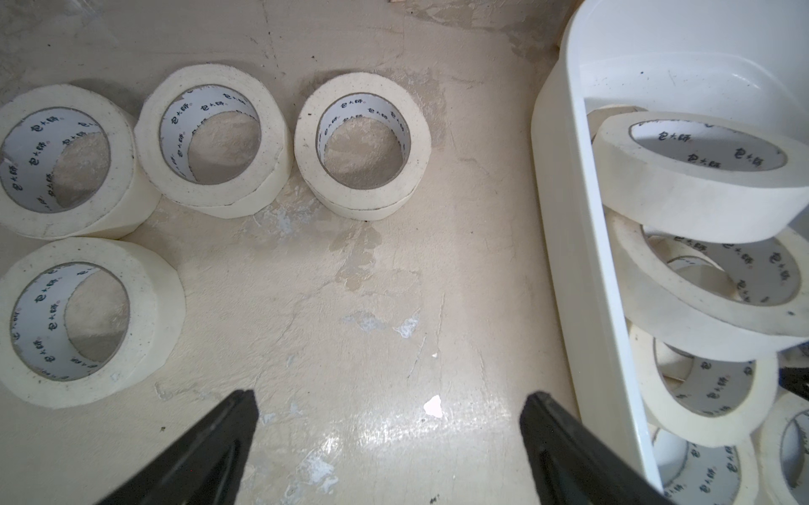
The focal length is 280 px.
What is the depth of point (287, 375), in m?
0.243
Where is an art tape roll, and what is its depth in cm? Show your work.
Pixel: (200, 91)
Opposite edges: (191, 207), (242, 72)
Size in pixels = √((242 - 191)² + (207 - 72)²) = 144 px
Real size ≈ 11.2 cm
Depth = focal length × real size / size in pixels = 280 × 11.2 / 144 = 21.8 cm
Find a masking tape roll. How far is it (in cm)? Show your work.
Pixel: (358, 95)
Opposite edges: (320, 87), (405, 202)
Size in pixels = √((405 - 320)² + (202 - 87)²) = 143 px
Real size ≈ 11.6 cm
Depth = focal length × real size / size in pixels = 280 × 11.6 / 143 = 22.7 cm
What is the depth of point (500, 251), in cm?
27.0
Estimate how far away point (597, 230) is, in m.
0.185
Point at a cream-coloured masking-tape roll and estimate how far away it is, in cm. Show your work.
Pixel: (102, 213)
Opposite edges: (80, 88), (80, 235)
Size in pixels = 235 - 88 = 147 px
Real size ≈ 11.0 cm
Depth = focal length × real size / size in pixels = 280 × 11.0 / 147 = 21.0 cm
